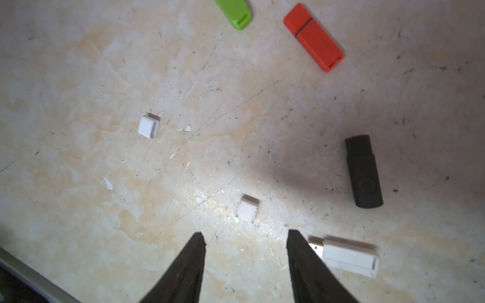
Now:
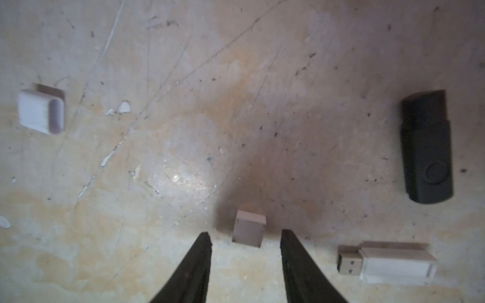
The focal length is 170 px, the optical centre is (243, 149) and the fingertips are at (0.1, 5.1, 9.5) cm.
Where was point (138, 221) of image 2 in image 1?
[181, 196]
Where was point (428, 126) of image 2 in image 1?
[359, 154]
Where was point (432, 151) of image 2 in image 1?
[364, 172]
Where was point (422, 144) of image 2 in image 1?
[357, 167]
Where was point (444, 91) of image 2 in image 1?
[368, 135]
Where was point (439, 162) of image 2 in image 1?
[369, 180]
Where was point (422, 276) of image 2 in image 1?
[369, 269]
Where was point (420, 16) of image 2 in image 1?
[353, 93]
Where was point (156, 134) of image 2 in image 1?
[202, 144]
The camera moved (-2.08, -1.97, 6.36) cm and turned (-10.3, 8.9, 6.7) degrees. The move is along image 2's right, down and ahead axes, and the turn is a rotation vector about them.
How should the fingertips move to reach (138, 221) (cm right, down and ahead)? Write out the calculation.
Same point in image 1: (181, 196)
Lens distortion: small
Without the rotation = (181, 196) rotated by (10.3, -8.9, -6.7) degrees = (157, 175)
Parallax in y = 175 − 221 = -46 px
Pixels from centre = 175 − 149 = 26 px
Depth = (focal length × move down − pixels from centre × move ahead) ÷ parallax = (170 × (-1.97) − 26 × 6.36) ÷ (-46) = (-334.9 − 165.36) ÷ (-46) = -500.26 ÷ (-46) = 10.9 cm
Right of the camera ≈ -6.8 cm
Down from the camera ≈ 4.3 cm
From the fingertips = (right, down, depth) − fingertips = (-6.8, 4.3, 10.9) − (0.1, 5.1, 9.5) = (-6.9, -0.8, 1.4) cm
Would the fingertips close on that exact spot? no
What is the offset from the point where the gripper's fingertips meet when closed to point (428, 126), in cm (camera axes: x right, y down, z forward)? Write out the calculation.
Same point in image 1: (359, 154)
Lens distortion: small
Without the rotation = (359, 154) rotated by (10.3, -8.9, -6.7) degrees = (323, 113)
Parallax in x = 323 − 428 = -105 px
Pixels from centre = 323 − 243 = 80 px
Depth = (focal length × move right − pixels from centre × move ahead) ÷ parallax = (170 × (-2.08) − 80 × 6.36) ÷ (-105) = (-353.6 − 508.8) ÷ (-105) = -862.4 ÷ (-105) = 8.2 cm
Right of the camera = (x − centre x) × depth ÷ focal length = (428 − 243) × 8.2 ÷ 170 = 8.9 cm
Down from the camera = (y − centre y) × depth ÷ focal length = (126 − 149) × 8.2 ÷ 170 = -1.1 cm
From the fingertips = (right, down, depth) − fingertips = (8.9, -1.1, 8.2) − (0.1, 5.1, 9.5) = (8.8, -6.2, -1.3) cm
Would the fingertips close on that exact spot? no
